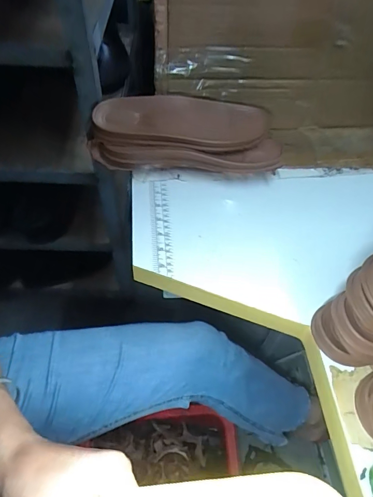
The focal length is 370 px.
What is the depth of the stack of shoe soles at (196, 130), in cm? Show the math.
Edge pixels: (88, 139), (280, 146)
Real size ≈ 29.0 cm
Apparent size = √((280 − 88)² + (146 − 139)²) = 192 px
Distance from the camera = focal length × real size ÷ apparent size = 370 × 29.0 ÷ 192 = 55.9 cm
